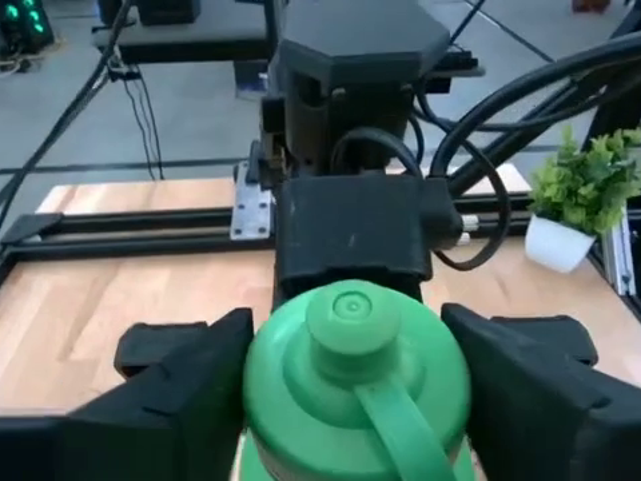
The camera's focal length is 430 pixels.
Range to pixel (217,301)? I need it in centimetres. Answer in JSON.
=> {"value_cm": 48.7}
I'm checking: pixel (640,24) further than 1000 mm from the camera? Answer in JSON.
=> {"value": false}
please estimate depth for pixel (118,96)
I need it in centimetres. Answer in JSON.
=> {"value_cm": 307.8}
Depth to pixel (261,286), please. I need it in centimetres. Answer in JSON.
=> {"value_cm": 50.5}
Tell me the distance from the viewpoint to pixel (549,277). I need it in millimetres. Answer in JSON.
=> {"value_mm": 515}
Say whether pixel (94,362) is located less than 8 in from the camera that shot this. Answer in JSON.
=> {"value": false}
